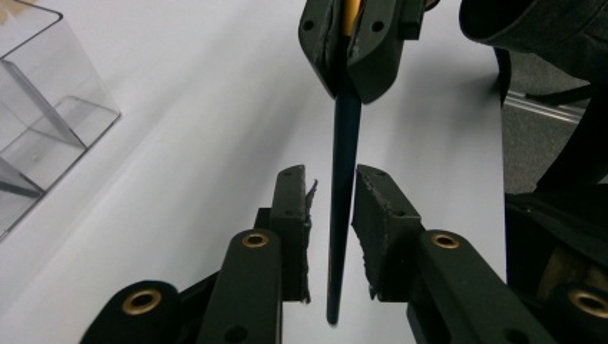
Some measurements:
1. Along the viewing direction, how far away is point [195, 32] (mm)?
The camera is 327 mm from point [195, 32].
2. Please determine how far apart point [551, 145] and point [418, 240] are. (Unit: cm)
139.7 cm
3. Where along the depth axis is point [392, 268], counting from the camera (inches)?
Roughly 3.1 in.
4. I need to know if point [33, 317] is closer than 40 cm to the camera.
yes
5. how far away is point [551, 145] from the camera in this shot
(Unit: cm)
Approximately 114.4 cm.
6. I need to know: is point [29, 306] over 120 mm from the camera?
yes
